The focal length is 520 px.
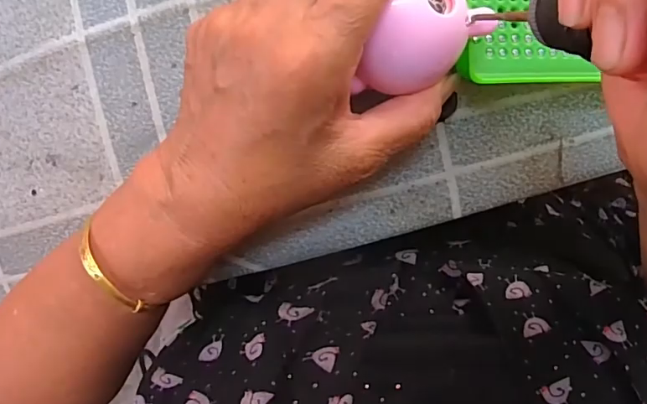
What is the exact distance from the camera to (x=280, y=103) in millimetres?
169

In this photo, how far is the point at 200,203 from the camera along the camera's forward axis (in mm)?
191

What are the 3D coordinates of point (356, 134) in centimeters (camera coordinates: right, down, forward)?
(1.2, -2.5, 19.4)

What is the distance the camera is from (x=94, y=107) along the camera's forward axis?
0.244 metres

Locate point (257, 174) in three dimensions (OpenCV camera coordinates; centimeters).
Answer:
(-2.4, -1.0, 18.4)

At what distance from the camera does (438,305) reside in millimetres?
235

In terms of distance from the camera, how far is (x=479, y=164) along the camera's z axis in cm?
25.6

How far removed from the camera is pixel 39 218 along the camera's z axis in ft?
0.852

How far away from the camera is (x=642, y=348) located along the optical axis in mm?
179

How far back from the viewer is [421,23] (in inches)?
7.15

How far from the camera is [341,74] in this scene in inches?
6.71

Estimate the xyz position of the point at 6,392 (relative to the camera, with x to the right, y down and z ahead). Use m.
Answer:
(-0.166, 0.101, 0.219)
